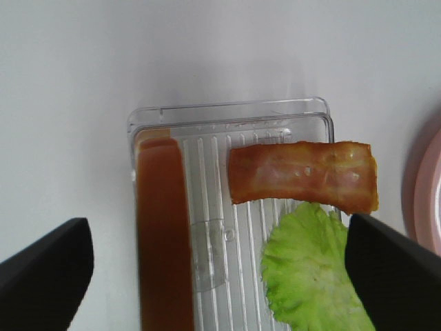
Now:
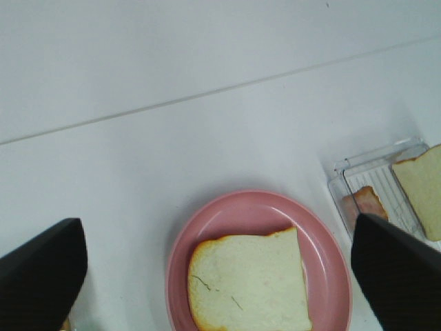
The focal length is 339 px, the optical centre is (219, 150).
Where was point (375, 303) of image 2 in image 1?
on the gripper
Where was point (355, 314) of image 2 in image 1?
out of view
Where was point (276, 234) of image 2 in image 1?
out of view
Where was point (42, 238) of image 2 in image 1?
on the gripper
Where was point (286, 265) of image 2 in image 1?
out of view
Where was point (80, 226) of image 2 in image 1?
on the gripper
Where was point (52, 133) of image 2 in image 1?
out of view
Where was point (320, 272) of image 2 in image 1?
out of view
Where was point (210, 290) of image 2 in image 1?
out of view
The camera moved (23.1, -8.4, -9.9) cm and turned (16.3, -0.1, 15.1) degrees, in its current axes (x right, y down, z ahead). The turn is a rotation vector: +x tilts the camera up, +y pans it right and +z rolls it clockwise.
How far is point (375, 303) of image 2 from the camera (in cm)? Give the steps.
Match in image 1: it moves with the camera, so can't triangulate
Estimated depth ≈ 10.7 cm
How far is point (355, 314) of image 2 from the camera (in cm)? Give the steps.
Match in image 1: out of view, so can't triangulate
Estimated depth ≈ 41.0 cm
